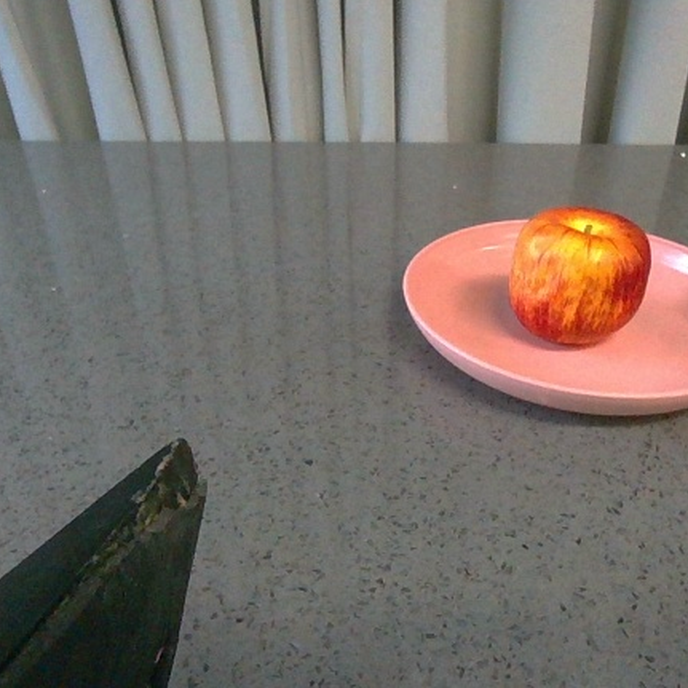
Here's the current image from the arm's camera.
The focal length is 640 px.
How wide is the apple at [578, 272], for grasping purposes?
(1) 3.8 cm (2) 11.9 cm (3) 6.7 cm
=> 3
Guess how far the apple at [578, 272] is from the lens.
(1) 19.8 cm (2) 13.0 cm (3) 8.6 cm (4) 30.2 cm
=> 4
